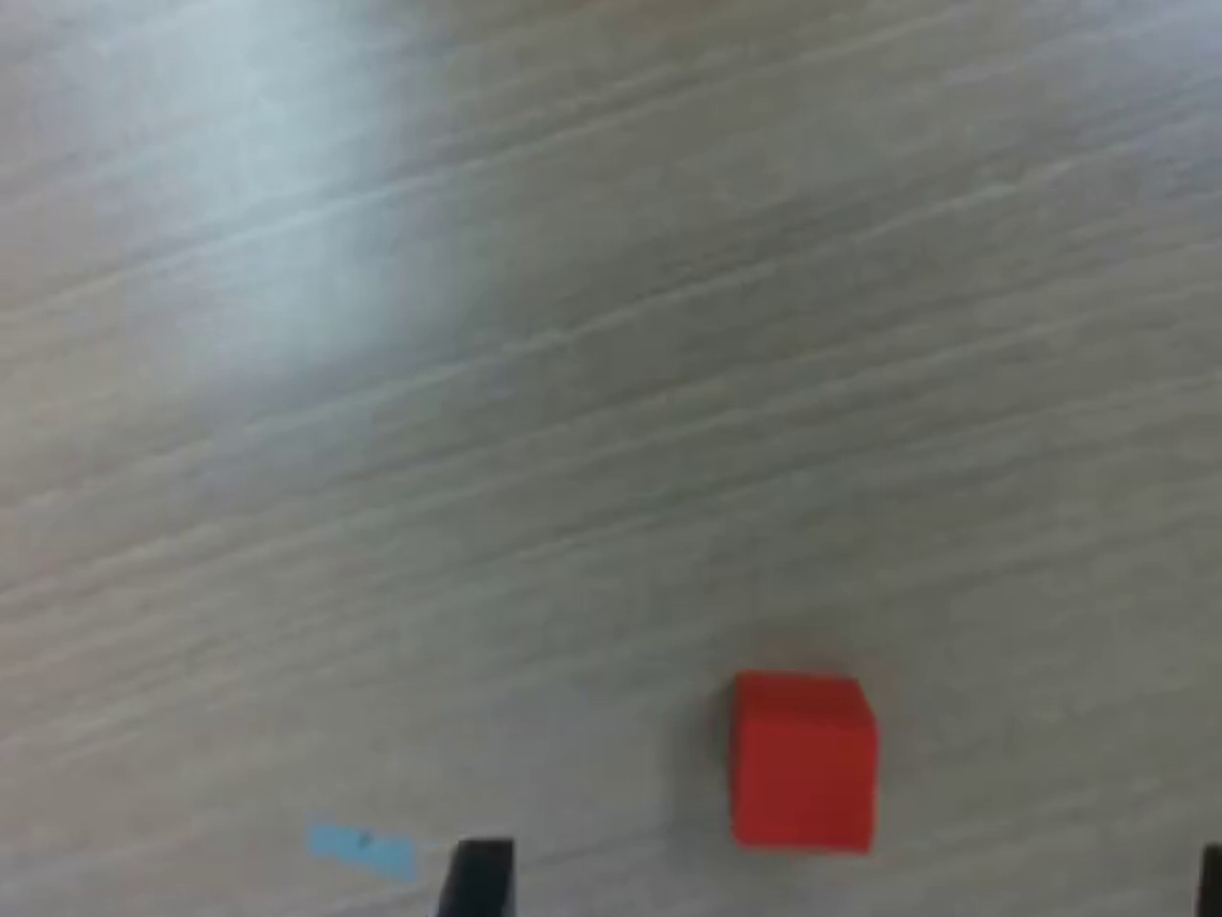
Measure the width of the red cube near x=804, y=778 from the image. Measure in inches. 1.0
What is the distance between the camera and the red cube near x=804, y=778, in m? 0.217
